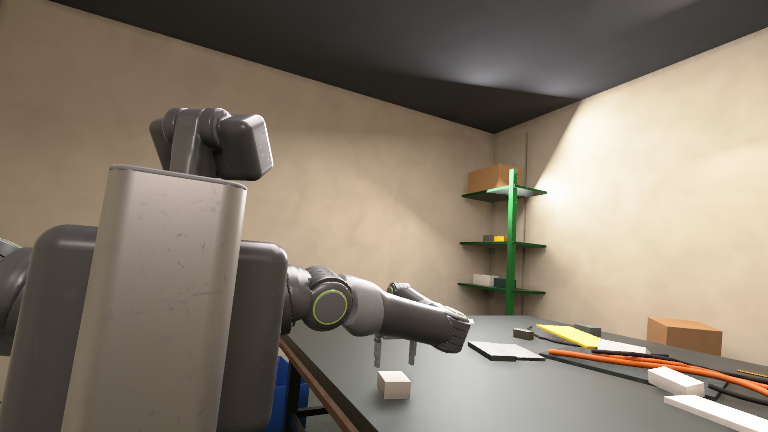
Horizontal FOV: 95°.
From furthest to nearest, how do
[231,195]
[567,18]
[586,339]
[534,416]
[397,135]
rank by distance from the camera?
[397,135] > [567,18] > [586,339] > [534,416] > [231,195]

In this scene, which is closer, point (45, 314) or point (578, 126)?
point (45, 314)

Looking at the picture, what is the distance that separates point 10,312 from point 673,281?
3.627m

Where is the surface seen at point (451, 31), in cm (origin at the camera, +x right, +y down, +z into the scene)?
(53.0, -144.9, 277.2)

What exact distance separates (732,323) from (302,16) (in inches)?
150.36

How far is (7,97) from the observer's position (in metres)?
2.614

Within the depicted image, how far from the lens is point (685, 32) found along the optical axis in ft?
8.488

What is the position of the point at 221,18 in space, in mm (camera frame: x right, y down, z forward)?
(-1301, -1582, 2826)

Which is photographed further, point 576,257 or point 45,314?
point 576,257

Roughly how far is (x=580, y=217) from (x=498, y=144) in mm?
1582

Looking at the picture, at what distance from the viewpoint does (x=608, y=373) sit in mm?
1467

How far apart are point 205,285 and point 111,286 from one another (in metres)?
0.079

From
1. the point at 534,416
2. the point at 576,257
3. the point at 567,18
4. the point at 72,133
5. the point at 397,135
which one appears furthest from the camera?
the point at 397,135

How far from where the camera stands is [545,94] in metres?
3.639

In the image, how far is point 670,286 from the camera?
2794 millimetres

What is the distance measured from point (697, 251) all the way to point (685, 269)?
160 mm

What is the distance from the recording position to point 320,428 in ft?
7.994

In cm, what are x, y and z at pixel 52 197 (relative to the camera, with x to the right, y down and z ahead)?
(-252.2, -14.1, 268.5)

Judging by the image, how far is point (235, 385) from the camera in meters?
0.463

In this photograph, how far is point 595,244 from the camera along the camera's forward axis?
3372 millimetres

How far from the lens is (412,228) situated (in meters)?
4.107

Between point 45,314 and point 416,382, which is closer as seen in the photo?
point 45,314

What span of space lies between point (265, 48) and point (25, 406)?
3379 millimetres
